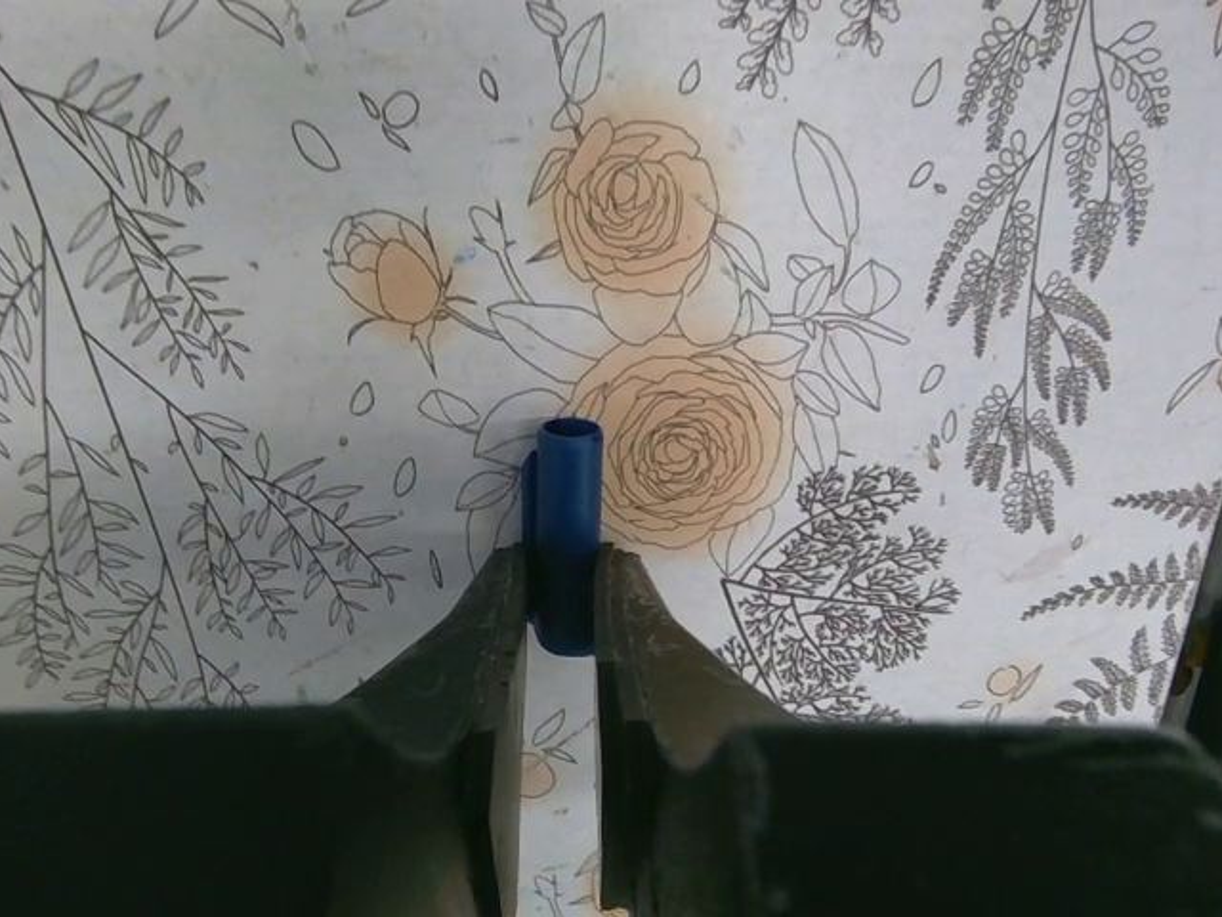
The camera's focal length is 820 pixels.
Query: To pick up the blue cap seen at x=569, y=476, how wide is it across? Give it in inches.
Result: 0.5
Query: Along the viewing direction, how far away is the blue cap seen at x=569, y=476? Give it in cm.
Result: 13.5
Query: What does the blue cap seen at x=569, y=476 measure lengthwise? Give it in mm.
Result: 43
